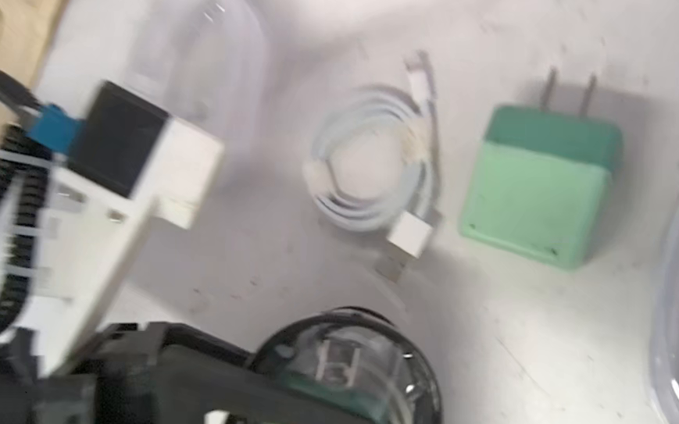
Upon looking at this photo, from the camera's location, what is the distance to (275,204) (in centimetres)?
26.4

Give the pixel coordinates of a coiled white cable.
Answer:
(379, 177)

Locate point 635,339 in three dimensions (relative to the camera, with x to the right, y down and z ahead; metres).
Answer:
(0.099, 0.041, 0.186)

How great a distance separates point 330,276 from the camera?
0.243 m

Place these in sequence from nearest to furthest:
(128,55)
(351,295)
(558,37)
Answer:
1. (558,37)
2. (351,295)
3. (128,55)

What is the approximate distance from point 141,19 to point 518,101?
0.240m

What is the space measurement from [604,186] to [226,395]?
133mm

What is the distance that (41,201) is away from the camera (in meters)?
0.172

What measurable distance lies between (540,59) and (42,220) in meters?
0.191

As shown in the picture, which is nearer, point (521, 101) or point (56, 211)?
point (56, 211)

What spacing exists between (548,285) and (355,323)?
0.073 meters

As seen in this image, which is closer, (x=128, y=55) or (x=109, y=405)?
(x=109, y=405)

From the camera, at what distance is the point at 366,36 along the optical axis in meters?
0.252

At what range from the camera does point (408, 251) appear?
0.214m

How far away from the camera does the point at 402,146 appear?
0.773ft

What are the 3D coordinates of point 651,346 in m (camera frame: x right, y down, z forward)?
(0.102, 0.042, 0.183)

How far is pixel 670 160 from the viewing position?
0.189 metres

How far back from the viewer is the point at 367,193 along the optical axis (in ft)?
0.789
